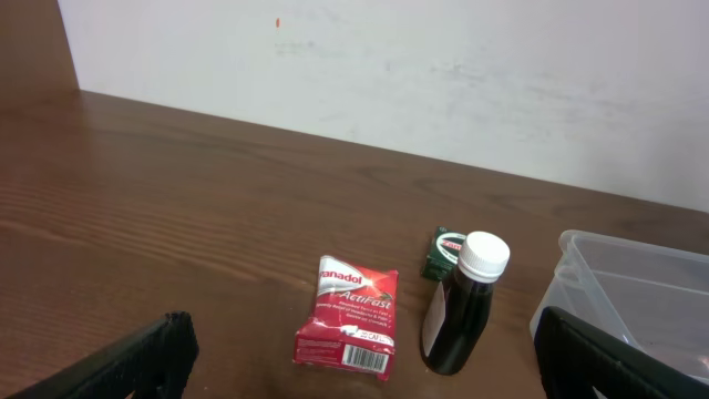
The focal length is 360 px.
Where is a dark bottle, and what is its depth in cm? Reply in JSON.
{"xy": [459, 309], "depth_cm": 24.0}
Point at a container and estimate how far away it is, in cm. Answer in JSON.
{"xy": [632, 286], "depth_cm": 28.5}
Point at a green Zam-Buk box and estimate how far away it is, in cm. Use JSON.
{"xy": [441, 259], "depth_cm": 35.2}
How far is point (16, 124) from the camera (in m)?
0.500
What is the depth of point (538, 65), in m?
0.523
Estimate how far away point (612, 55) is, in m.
0.504
